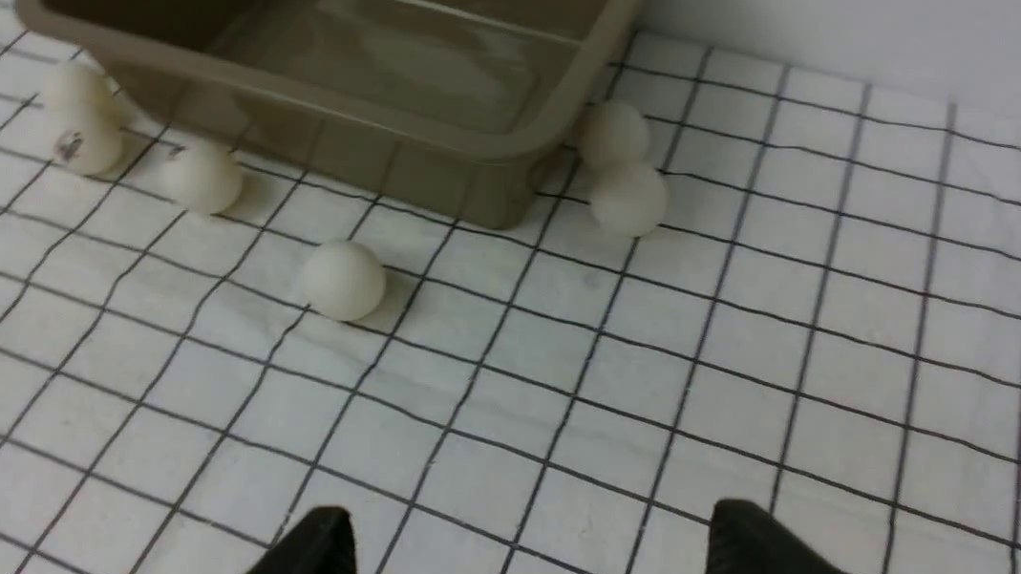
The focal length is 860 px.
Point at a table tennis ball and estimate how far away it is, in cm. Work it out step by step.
Location: (615, 138)
Opposite edges: (580, 141), (646, 125)
Size in the image = √((646 − 580)² + (141 − 125)²) = 68 px
True size ≈ 3.9 cm
Distance = focal length × true size / size in the image = 860 × 3.9 / 68 = 49.3 cm
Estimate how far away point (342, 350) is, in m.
0.43
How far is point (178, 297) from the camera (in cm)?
46.2
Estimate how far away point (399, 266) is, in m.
0.46
